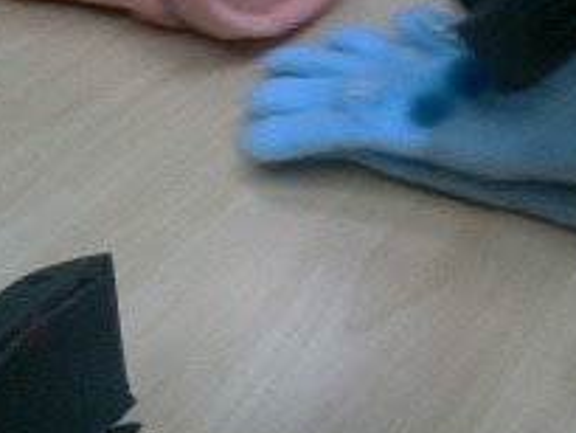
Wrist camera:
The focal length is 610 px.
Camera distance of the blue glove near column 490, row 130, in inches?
6.5 in
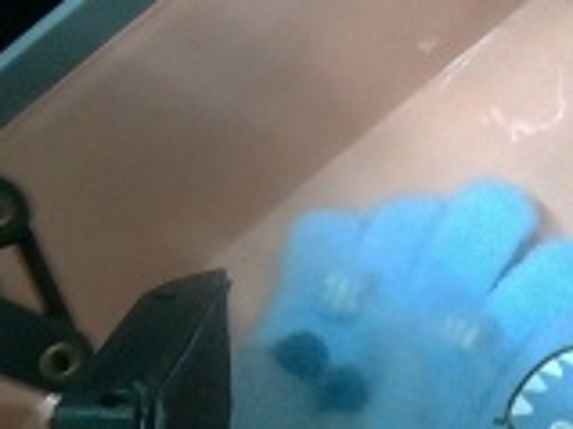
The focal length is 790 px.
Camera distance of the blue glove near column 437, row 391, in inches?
7.3 in
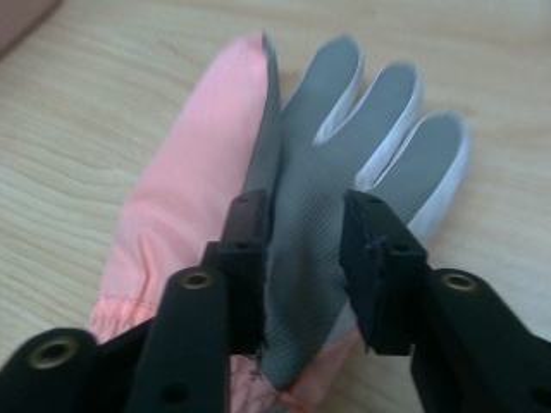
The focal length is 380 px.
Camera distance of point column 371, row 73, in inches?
8.0 in
